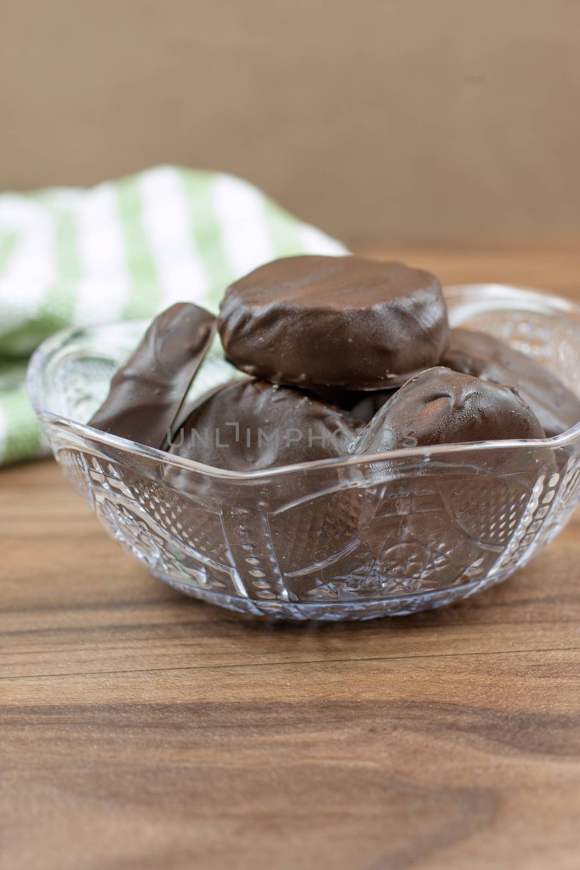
1. For the log: distance between the chocolate candy at (335, 323) and the spot at pixel (65, 359)?
A) 6.0 inches
B) 3.9 inches
B) 3.9 inches
2. Estimate the distance from the camera to the chocolate candy at (335, 323).
A) 39.2 inches
B) 21.8 inches
C) 12.1 inches
D) 70.5 inches
C) 12.1 inches
3. Tell me the distance from the viewpoint to the spot at pixel (405, 457).
A) 38.6 inches
B) 25.4 inches
C) 11.1 inches
D) 16.8 inches
C) 11.1 inches
4. What's the distance to the spot at pixel (65, 359) from the camera position?
A) 14.8 inches
B) 10.3 inches
A) 14.8 inches
5. What is the true 3D distance from the spot at pixel (405, 457) to the spot at pixel (442, 554)?
A) 1.8 inches
B) 0.8 inches
C) 1.2 inches
C) 1.2 inches
6. Camera-to-spot at pixel (365, 710) range?
A) 40.2 inches
B) 75.9 inches
C) 11.3 inches
D) 21.3 inches
C) 11.3 inches
7. Find the depth of the spot at pixel (442, 554).
A) 20.6 inches
B) 11.8 inches
C) 6.8 inches
B) 11.8 inches
